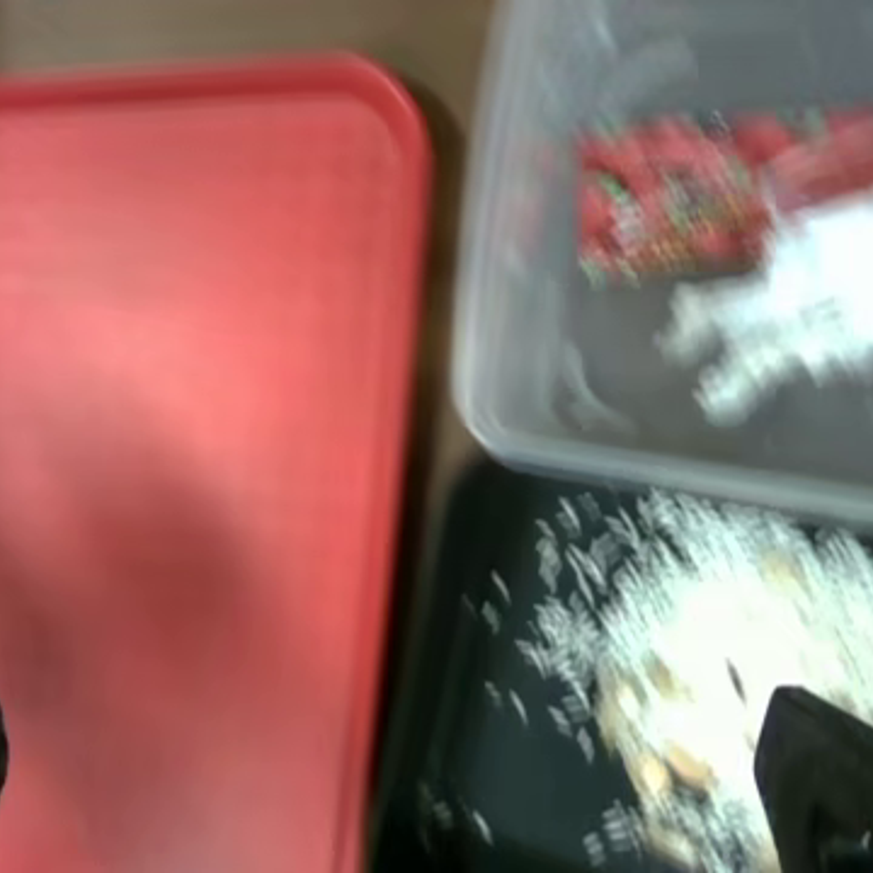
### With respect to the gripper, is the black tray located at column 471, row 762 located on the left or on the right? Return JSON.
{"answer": "right"}

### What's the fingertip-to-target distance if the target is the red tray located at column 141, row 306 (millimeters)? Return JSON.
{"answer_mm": 314}

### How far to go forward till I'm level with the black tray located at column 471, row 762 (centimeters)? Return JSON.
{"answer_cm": 16.0}

